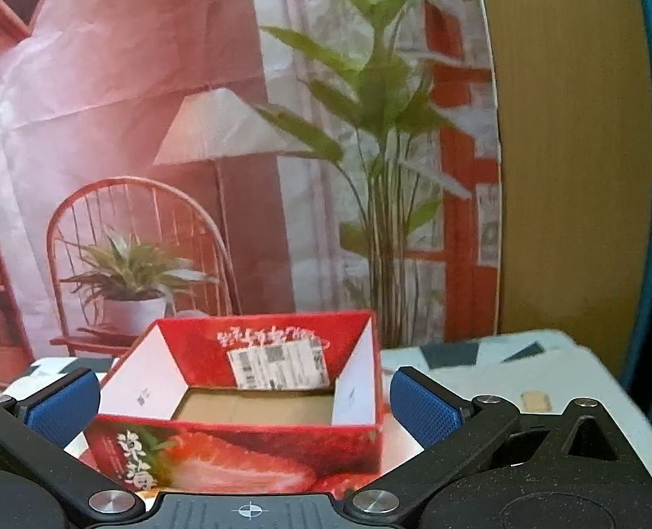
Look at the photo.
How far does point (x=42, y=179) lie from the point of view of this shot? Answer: 788 mm
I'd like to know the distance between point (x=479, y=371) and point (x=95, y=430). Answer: 540 mm
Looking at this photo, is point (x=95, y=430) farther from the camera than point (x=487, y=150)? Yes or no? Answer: No
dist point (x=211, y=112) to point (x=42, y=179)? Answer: 401 mm
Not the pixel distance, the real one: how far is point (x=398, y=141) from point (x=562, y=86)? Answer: 317 mm
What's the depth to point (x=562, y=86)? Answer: 641 mm
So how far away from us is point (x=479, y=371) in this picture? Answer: 652 mm
